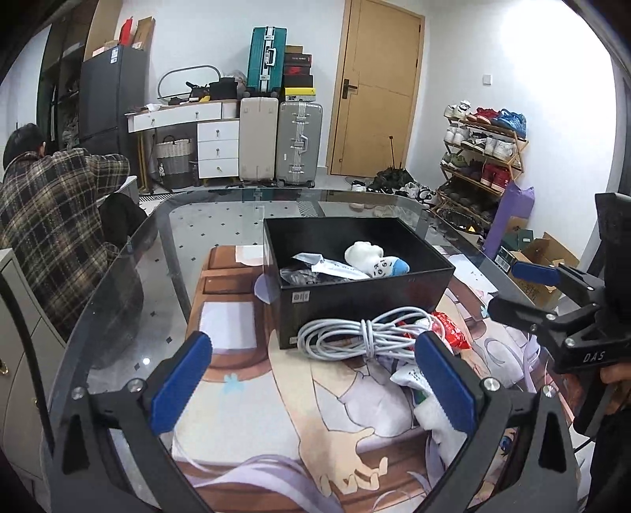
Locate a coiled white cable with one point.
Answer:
(355, 339)

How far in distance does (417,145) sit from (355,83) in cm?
96.2

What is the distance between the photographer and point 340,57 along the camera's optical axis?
1.692 meters

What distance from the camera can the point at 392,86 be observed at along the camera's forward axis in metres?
1.932

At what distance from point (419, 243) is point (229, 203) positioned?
1.310 ft

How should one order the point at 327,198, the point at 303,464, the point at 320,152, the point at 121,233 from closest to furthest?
the point at 303,464
the point at 327,198
the point at 121,233
the point at 320,152

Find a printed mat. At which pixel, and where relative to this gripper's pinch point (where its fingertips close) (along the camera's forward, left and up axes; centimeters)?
(275, 414), offset (2.3, 2.8, -8.0)

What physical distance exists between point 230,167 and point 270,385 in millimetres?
1934

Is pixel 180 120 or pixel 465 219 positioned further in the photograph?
pixel 180 120

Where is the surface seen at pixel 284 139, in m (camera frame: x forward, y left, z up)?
(1.710, 0.234, 0.953)

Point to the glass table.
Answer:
[220,213]

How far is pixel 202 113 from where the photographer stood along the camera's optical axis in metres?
1.454

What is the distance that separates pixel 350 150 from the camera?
2.314m

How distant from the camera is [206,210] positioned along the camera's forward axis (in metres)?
0.461

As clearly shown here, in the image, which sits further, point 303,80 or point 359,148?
point 359,148

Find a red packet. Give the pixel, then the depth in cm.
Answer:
[450,330], 21.0 cm

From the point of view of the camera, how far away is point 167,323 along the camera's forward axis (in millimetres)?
211

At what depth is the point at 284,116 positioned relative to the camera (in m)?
1.600

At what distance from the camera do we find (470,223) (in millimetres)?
1010

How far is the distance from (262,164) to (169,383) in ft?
6.453

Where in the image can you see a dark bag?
(303, 276)

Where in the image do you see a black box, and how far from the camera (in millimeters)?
[367, 300], 196 millimeters

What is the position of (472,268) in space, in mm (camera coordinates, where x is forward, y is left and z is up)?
(361, -278, -13)
